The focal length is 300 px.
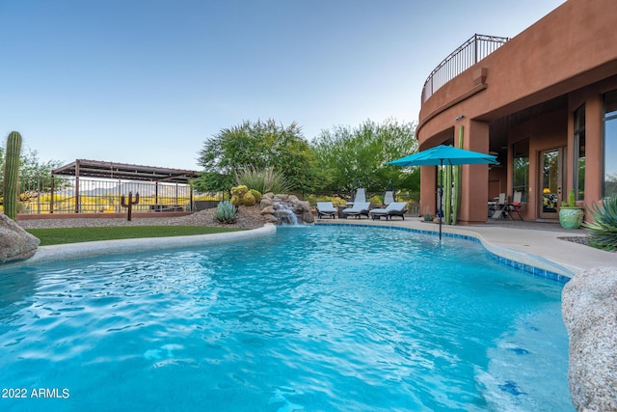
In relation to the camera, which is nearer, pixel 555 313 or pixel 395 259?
pixel 555 313

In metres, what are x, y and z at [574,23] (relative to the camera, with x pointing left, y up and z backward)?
(-5.58, 3.83, -6.34)

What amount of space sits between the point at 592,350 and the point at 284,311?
219cm

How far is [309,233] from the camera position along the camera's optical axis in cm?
948

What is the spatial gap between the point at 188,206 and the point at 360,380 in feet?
45.6

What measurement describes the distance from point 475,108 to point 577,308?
9.08m

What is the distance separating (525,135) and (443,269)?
34.5ft

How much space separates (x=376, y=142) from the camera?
21.5m

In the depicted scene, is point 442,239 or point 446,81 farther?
point 446,81

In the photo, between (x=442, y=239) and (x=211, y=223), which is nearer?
(x=442, y=239)

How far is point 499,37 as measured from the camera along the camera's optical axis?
9.38 metres

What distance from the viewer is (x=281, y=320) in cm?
266

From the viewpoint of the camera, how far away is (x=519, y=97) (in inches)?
300

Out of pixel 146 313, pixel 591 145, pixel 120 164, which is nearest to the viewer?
pixel 146 313

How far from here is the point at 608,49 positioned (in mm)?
5637

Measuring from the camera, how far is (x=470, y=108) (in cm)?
937

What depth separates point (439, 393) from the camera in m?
1.69

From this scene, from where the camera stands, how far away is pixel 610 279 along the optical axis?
1.59m

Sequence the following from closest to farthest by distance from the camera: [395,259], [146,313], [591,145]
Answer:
1. [146,313]
2. [395,259]
3. [591,145]

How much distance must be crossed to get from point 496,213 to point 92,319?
12.8 meters

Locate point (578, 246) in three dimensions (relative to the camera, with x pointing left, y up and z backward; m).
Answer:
(-4.27, -0.64, -4.77)

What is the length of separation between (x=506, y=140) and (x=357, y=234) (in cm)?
1006

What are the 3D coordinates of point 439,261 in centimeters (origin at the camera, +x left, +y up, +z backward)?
(-220, -94, -509)
